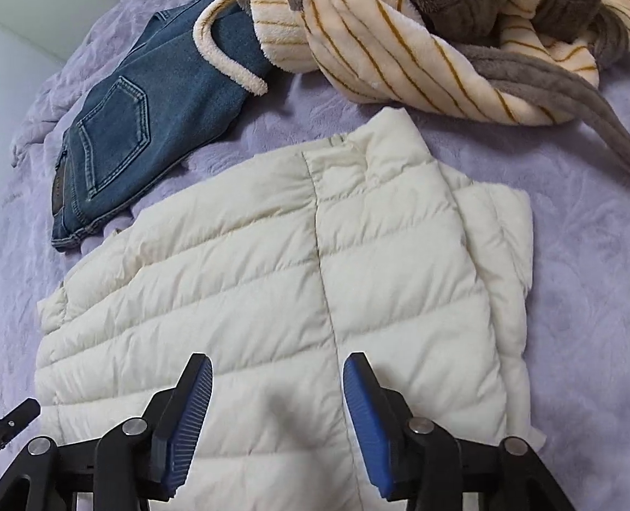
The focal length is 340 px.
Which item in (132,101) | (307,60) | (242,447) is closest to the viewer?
(242,447)

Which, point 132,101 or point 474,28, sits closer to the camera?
point 474,28

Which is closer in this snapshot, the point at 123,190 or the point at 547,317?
the point at 547,317

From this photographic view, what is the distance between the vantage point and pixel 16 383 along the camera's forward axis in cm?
39.7

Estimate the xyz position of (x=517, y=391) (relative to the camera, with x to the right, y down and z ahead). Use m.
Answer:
(0.103, 0.065, 0.136)

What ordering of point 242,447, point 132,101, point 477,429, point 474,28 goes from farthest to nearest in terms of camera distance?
point 132,101 > point 474,28 > point 242,447 > point 477,429

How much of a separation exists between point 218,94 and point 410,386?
301 millimetres

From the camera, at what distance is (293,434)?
13.6 cm

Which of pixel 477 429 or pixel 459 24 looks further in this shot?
pixel 459 24

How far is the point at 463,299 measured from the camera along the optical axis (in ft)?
0.424

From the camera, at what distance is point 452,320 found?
0.127 metres

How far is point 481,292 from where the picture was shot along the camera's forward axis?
0.130 m

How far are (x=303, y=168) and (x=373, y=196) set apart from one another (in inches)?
2.29

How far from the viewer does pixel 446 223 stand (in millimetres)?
149

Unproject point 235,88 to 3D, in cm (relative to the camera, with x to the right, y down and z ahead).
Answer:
(-7.2, -16.1, 28.9)

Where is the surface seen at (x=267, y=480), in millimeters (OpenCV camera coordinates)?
(-20, 106, 133)

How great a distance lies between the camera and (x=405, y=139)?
7.33 inches

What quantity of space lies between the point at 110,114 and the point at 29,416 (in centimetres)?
35.7

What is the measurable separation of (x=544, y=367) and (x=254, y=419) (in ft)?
0.533

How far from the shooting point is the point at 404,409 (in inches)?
3.41

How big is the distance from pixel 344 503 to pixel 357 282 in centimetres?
10.2

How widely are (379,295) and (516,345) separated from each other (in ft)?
0.252

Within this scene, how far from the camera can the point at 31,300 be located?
16.94 inches
